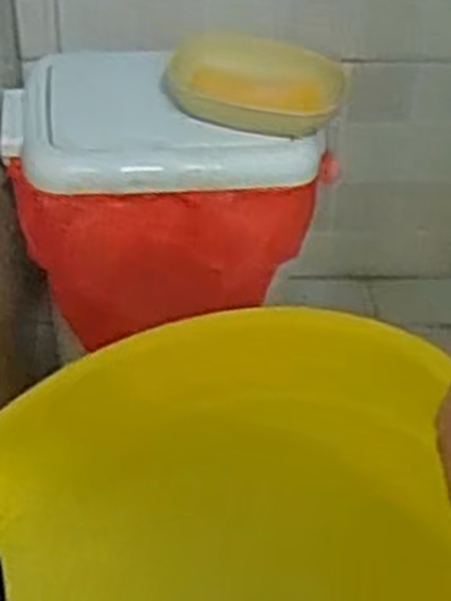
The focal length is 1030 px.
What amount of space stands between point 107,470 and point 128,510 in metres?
0.035

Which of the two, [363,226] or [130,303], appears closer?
[130,303]

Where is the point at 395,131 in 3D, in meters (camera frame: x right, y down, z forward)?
(0.190, -0.189, 1.151)

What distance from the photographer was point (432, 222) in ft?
4.075

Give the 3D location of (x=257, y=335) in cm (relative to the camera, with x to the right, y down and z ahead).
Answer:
(2.0, 2.2, 66.4)

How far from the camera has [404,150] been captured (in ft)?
3.837

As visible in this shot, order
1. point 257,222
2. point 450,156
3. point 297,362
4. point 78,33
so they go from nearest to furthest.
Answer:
point 297,362 → point 257,222 → point 78,33 → point 450,156

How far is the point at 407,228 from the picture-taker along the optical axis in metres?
1.246

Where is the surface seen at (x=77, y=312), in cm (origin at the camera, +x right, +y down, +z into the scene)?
(-12.7, 1.0, 88.2)

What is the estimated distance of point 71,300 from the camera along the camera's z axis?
2.881 feet

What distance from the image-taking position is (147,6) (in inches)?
40.66

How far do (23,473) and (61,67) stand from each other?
0.407 metres

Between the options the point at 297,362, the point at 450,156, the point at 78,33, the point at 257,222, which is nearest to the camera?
the point at 297,362

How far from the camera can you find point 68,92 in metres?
0.879

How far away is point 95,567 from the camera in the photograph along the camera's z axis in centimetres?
71.2

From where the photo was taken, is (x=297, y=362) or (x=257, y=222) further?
(x=257, y=222)

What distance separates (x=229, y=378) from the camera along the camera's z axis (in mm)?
675

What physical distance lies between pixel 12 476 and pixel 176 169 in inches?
11.58

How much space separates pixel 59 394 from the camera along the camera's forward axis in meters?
0.671

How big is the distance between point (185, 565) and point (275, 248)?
28.7cm

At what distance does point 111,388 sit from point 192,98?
310 mm

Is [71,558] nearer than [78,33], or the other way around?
[71,558]

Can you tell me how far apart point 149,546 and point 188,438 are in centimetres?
8.4
